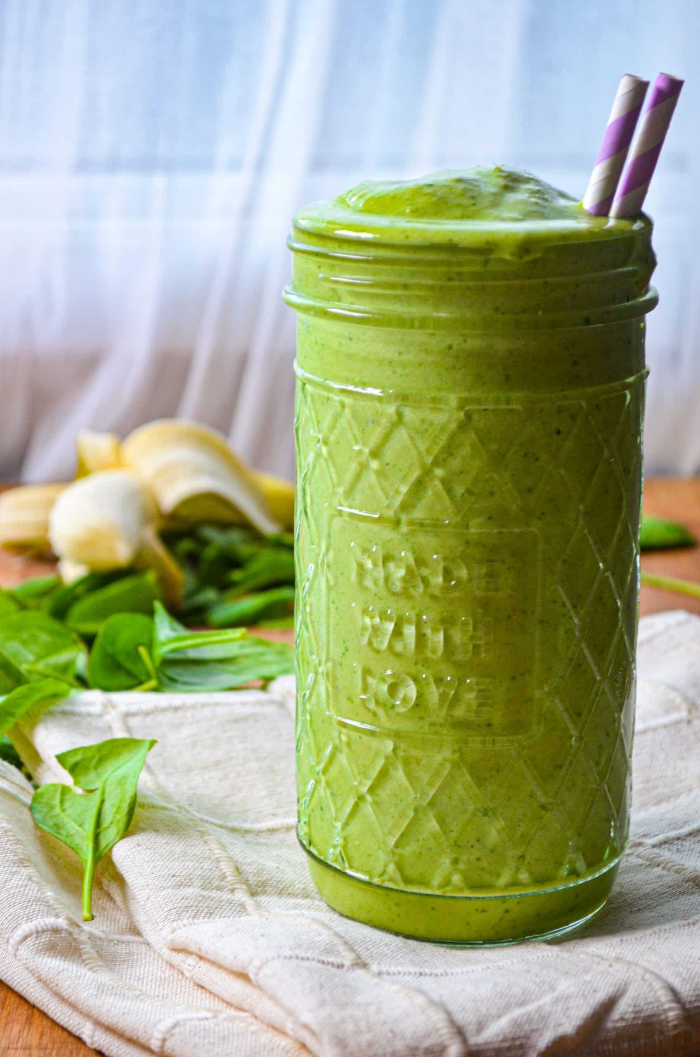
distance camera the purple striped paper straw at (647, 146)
~15.2 in
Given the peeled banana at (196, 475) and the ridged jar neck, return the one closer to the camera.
The ridged jar neck
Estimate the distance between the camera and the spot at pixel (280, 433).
~32.7 in
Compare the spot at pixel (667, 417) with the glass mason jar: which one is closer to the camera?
The glass mason jar
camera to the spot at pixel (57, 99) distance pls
~30.4 in
